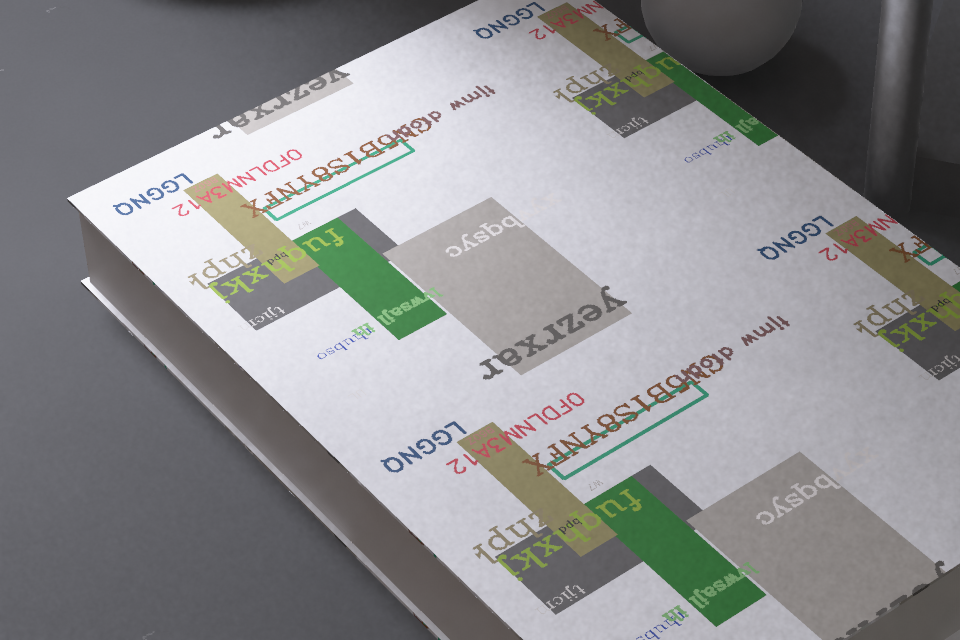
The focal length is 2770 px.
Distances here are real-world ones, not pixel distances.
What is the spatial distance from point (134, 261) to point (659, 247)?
0.123 m

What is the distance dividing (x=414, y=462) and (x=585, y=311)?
61 mm

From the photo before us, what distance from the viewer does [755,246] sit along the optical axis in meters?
0.649

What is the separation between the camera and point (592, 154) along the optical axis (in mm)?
675

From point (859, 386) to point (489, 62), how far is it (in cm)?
14.4

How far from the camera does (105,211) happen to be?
0.664 meters

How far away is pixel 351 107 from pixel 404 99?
0.013 metres

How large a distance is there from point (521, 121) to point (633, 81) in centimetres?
3.2

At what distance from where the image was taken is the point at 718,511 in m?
0.588

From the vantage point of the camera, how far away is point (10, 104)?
2.426 ft

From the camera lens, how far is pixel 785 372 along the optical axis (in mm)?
618

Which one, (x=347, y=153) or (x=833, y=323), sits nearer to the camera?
(x=833, y=323)

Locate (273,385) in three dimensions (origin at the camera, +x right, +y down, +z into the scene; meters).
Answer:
(-0.046, 0.015, 0.619)

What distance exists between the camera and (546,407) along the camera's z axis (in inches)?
24.09

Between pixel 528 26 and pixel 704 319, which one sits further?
pixel 528 26

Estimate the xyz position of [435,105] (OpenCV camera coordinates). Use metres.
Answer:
(-0.011, -0.053, 0.690)

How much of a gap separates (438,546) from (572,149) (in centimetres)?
13.3

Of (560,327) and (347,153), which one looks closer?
(560,327)

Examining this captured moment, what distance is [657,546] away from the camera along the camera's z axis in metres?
0.581

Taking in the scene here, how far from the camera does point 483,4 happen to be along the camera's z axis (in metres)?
0.720

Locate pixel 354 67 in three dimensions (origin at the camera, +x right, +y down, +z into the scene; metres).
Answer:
(-0.032, -0.064, 0.702)
